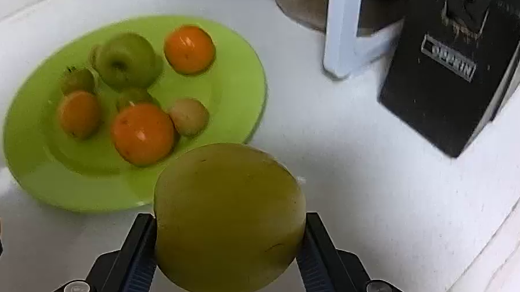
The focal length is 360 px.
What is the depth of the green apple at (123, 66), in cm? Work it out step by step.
Physical span ≈ 4.8 cm
Endpoints: (102, 80), (152, 47)
Apparent span = √((152 - 102)² + (80 - 47)²) = 60 px
Depth = focal length · physical span / apparent span = 360 · 4.8 / 60 = 28.8 cm
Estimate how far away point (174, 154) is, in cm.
24.0
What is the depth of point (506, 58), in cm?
16.5
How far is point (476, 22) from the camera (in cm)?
17.2
